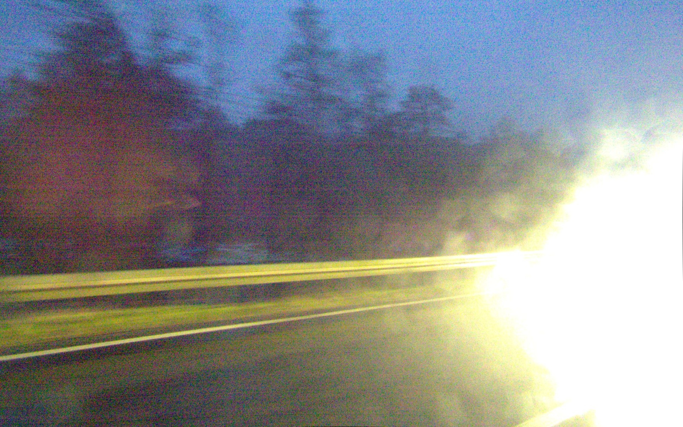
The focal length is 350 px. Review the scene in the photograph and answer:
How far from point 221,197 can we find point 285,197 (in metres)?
12.6

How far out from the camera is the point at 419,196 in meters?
39.8

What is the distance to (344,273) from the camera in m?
6.62

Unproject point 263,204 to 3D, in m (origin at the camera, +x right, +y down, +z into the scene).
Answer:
(-7.53, -1.09, 32.58)

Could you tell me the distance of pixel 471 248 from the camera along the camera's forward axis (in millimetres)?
8417

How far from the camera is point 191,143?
27485 mm

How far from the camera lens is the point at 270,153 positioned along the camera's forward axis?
22746 millimetres

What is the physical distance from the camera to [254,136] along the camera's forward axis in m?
25.6

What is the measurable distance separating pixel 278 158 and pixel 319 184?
383 centimetres

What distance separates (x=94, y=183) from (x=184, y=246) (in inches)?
504

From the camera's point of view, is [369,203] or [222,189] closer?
[369,203]

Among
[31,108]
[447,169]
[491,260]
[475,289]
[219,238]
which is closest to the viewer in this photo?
[475,289]

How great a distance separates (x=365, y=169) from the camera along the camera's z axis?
28544 mm

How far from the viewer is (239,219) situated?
240 inches

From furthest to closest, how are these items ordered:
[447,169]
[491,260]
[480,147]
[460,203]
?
[480,147] > [447,169] > [460,203] > [491,260]

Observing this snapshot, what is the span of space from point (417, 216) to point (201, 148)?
28.3 meters

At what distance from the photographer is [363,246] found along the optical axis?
2874 cm

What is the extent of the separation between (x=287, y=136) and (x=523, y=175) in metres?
32.6

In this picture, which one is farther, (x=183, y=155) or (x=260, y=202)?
(x=260, y=202)

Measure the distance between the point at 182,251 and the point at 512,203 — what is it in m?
36.9

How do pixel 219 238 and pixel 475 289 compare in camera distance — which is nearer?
pixel 475 289

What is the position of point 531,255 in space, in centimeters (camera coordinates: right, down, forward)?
(518, 104, 967)

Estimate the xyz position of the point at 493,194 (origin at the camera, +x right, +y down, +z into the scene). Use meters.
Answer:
(18.37, -2.53, 43.16)
